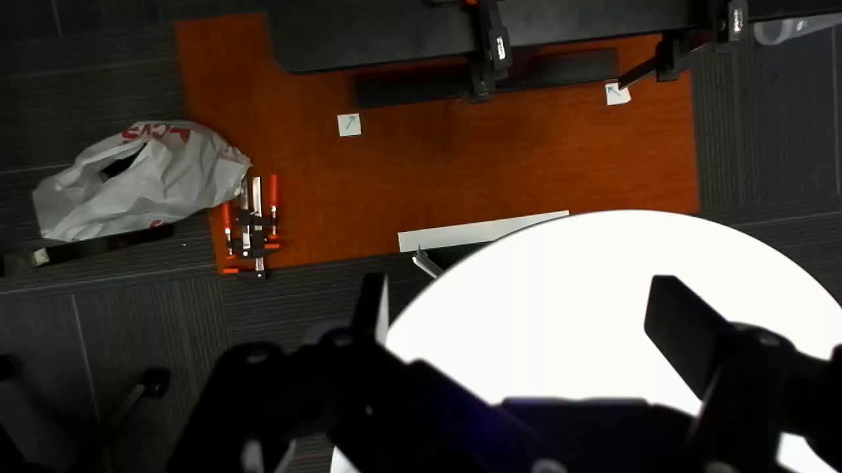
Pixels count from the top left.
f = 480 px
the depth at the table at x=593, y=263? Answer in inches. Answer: about 18.7 inches
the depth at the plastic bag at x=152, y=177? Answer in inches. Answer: about 35.3 inches
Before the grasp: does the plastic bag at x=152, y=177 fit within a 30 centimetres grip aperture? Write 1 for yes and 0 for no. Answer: 1
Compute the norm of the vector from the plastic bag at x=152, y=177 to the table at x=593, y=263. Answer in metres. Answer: about 0.804 metres
